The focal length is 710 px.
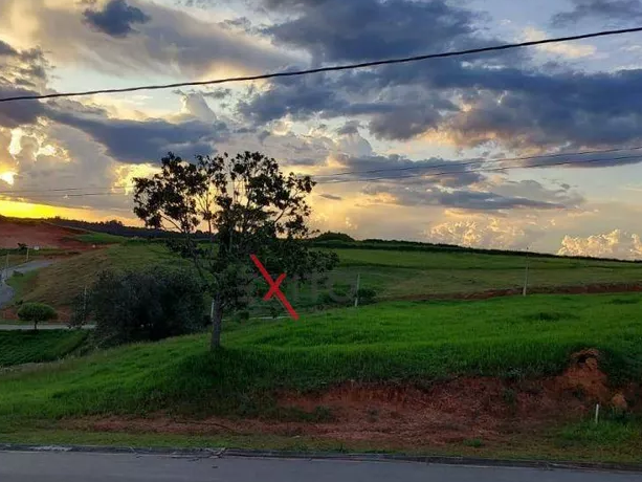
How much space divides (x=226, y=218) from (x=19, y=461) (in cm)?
819

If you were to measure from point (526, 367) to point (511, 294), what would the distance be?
24129mm

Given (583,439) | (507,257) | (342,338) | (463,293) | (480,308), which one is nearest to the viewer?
(583,439)

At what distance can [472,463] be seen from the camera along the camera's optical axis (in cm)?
1179

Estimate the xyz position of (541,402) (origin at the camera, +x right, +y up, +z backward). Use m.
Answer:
(4.89, -3.61, -15.95)

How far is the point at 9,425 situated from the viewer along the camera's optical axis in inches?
615

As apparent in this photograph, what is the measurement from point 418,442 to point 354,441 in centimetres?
121

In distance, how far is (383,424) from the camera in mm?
15125

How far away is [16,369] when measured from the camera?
2936 centimetres

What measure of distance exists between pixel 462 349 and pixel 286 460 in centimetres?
775

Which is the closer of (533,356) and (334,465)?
(334,465)

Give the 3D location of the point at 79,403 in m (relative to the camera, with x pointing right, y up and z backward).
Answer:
(-6.07, -4.10, -17.26)

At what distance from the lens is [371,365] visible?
58.2 feet

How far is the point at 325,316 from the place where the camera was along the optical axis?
95.0 feet

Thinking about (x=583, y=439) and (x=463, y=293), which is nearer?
(x=583, y=439)

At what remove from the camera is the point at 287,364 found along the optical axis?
18066 mm

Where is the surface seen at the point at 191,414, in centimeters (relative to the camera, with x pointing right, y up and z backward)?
(-305, -407, -1627)

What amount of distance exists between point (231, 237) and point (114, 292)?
1982 cm

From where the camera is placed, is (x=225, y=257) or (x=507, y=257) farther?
(x=507, y=257)

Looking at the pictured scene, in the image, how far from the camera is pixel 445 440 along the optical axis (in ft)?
44.8

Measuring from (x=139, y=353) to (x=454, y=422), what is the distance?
1341 centimetres

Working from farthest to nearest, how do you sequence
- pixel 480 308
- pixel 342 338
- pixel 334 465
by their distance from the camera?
pixel 480 308 > pixel 342 338 > pixel 334 465

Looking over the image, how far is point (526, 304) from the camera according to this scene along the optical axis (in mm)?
31706
